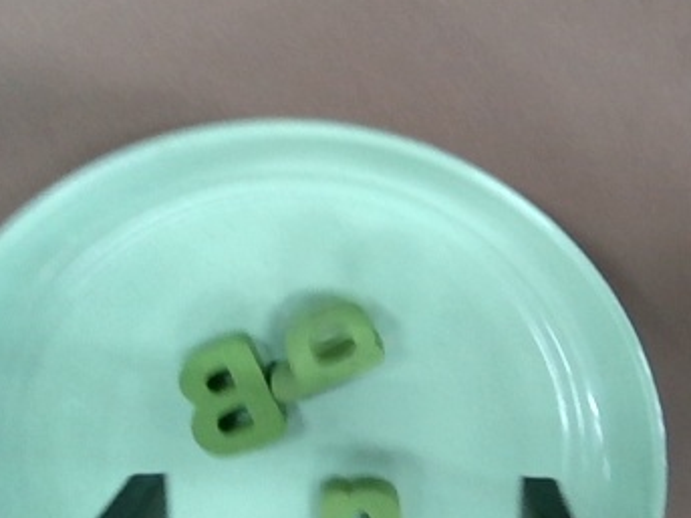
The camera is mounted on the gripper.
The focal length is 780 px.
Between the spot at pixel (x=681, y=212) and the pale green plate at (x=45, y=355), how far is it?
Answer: The segment joining the pale green plate at (x=45, y=355) and the spot at pixel (x=681, y=212) has a length of 178mm.
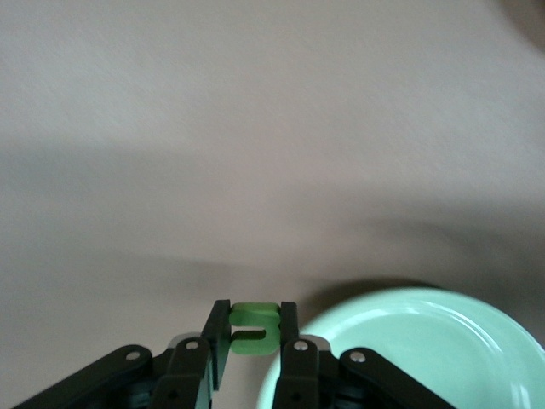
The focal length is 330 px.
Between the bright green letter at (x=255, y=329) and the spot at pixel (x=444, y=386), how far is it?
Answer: The segment joining the spot at pixel (x=444, y=386) and the bright green letter at (x=255, y=329) has a length of 168mm.
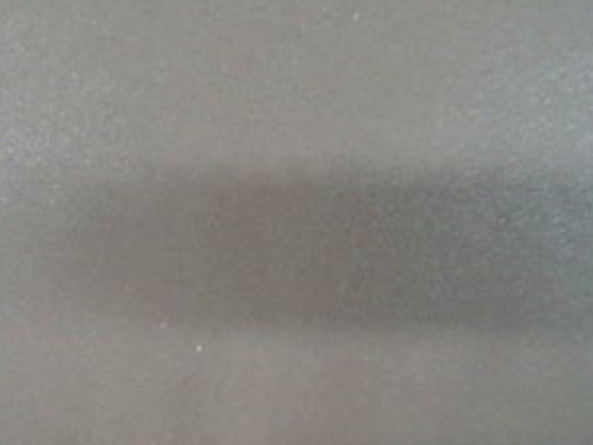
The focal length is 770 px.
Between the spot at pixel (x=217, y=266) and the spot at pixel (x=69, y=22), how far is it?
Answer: The segment joining the spot at pixel (x=69, y=22) and the spot at pixel (x=217, y=266) has a length of 54mm.
